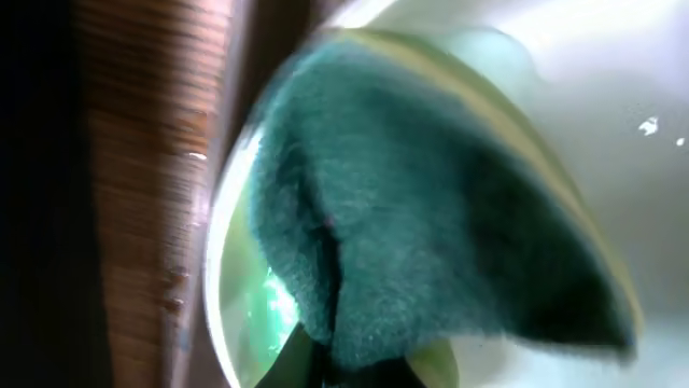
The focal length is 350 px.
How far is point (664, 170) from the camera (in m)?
0.08
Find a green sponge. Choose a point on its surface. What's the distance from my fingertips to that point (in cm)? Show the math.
Where the fingertips would meet: pixel (344, 318), depth ~ 9.5 cm
Green sponge: pixel (401, 151), depth ~ 7.7 cm
Ahead = object depth - fingertip depth = 7.7 - 9.5 = -1.8 cm
Right of the fingertips ~ 1.3 cm
Down from the fingertips ~ -4.3 cm
Distance = sqrt(ahead**2 + right**2 + down**2) = sqrt((-1.8)**2 + 1.3**2 + (-4.3)**2) = 4.8 cm
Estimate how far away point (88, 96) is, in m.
0.09
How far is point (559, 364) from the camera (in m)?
0.10
